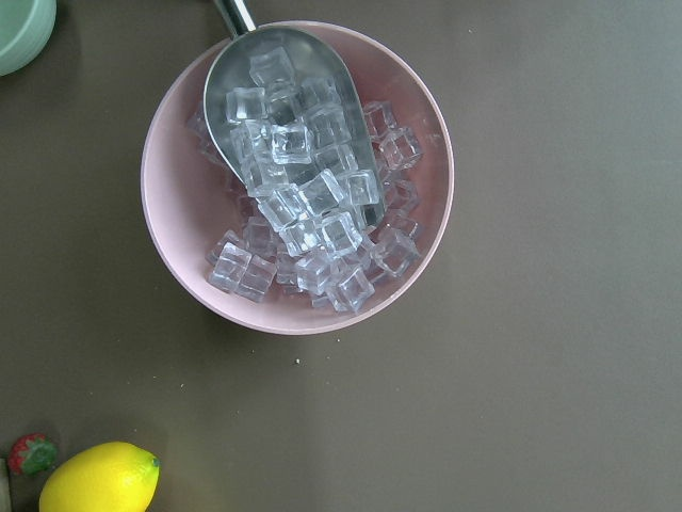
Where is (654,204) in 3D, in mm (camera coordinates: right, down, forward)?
(248, -40, 390)

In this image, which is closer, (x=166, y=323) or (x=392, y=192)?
(x=392, y=192)

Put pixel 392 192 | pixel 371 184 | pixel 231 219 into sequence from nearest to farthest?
pixel 371 184, pixel 392 192, pixel 231 219

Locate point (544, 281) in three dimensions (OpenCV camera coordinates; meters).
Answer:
(0.161, 0.021, 0.393)

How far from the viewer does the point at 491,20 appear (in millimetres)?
402

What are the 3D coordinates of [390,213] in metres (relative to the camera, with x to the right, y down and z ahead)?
(0.035, -0.029, 0.354)

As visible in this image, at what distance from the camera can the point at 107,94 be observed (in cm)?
41.7

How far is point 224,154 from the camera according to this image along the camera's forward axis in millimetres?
319

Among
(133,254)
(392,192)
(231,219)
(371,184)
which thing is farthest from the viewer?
(133,254)

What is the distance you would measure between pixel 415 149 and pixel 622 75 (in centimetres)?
19.4

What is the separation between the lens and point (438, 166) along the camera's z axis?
32.4 cm

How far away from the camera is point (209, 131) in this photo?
1.028 feet

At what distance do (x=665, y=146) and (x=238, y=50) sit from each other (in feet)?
1.102

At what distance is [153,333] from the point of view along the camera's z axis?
1.340ft

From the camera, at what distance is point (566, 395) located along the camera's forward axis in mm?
389

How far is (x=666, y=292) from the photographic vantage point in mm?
388

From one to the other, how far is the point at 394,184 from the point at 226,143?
0.393ft

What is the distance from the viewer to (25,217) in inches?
16.43

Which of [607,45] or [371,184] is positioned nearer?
[371,184]

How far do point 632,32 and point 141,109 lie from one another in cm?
40.8

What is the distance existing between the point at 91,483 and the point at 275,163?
0.860 ft

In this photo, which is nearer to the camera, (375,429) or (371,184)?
(371,184)

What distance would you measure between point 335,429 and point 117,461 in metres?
0.164
